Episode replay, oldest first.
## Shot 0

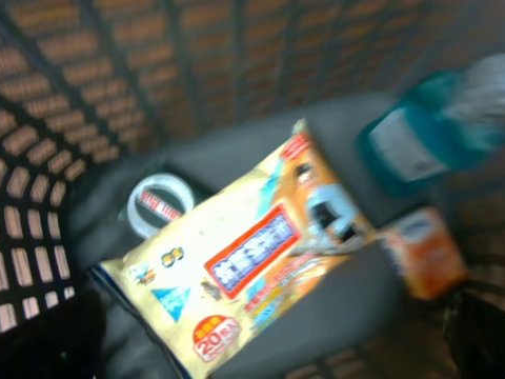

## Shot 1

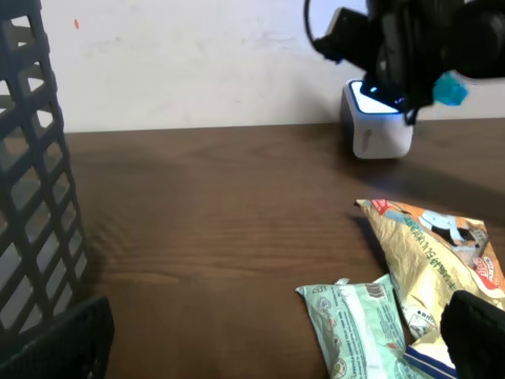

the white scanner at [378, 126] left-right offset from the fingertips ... right: 139 millimeters
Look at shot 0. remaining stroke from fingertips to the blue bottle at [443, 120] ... 158 millimeters
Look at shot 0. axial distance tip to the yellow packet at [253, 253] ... 166 millimeters
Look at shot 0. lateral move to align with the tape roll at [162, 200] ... left: 101 millimeters
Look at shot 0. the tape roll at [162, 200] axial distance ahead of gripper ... 195 millimeters
